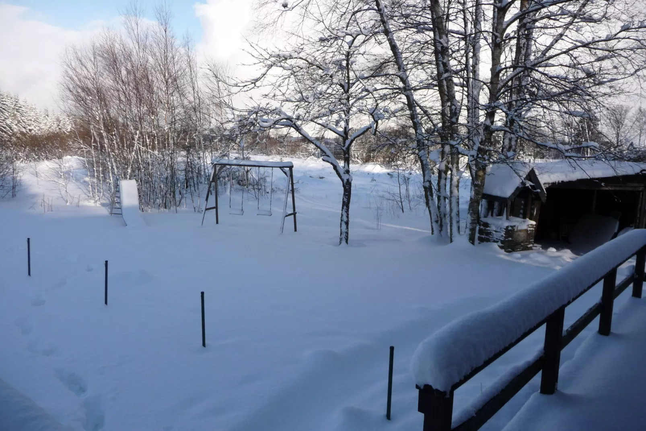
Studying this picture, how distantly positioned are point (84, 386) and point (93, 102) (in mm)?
15682

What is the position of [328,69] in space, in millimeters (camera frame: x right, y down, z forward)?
(136, -3409, 9609)

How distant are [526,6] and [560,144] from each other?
3698mm

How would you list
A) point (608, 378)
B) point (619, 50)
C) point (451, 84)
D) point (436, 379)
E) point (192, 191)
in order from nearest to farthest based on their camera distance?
point (436, 379)
point (608, 378)
point (619, 50)
point (451, 84)
point (192, 191)

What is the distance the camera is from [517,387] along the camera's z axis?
7.12ft

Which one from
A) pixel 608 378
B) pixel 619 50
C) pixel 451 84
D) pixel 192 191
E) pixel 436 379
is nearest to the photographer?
pixel 436 379

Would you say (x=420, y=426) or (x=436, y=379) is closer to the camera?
(x=436, y=379)

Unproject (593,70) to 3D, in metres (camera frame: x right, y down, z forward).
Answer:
(5.54, -2.96, 8.42)

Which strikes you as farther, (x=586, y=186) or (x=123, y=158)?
(x=123, y=158)

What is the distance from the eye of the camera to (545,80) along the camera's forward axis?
868 centimetres

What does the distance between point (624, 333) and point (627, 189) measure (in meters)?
9.85

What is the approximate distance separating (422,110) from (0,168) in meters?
17.6

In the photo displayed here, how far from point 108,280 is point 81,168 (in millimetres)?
21182

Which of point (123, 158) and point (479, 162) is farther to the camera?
point (123, 158)

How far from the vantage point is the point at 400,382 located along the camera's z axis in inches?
159

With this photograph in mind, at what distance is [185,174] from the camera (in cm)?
2061

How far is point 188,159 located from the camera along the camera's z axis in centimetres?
2105

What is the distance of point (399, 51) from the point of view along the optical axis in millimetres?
9969

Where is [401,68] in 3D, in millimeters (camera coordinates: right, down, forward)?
(1905, -3552, 9984)

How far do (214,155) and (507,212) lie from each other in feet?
53.8

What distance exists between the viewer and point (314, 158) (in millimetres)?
11539

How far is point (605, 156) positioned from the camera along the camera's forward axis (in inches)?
312

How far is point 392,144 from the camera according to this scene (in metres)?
9.62
